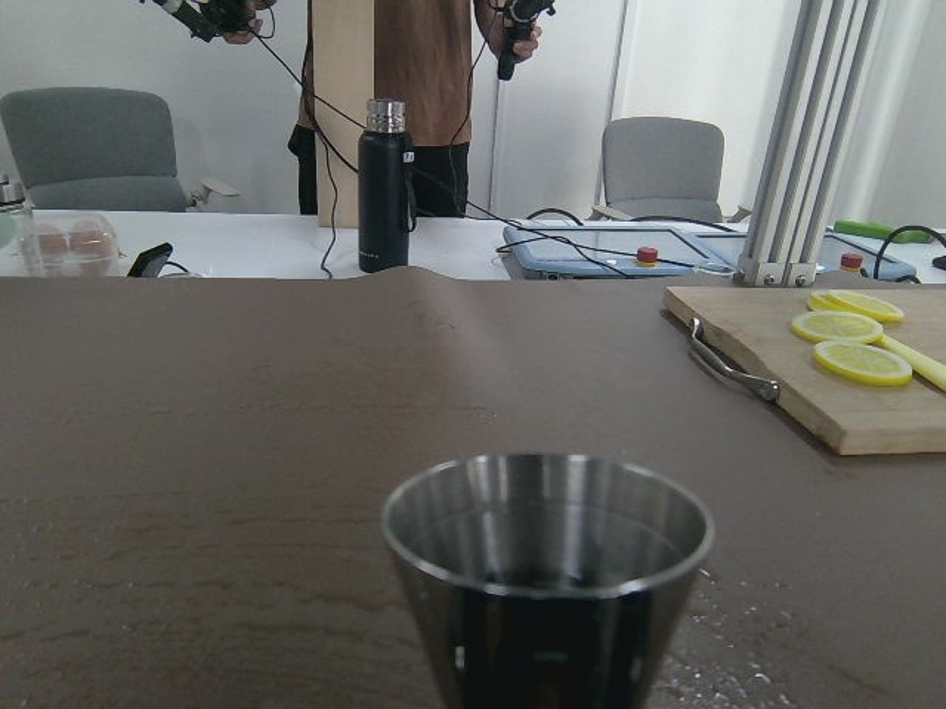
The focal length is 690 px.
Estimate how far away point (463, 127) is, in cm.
143.1
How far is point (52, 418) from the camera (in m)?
0.36
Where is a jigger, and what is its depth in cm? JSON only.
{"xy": [547, 567], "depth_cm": 20.4}
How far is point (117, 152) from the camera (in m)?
1.98
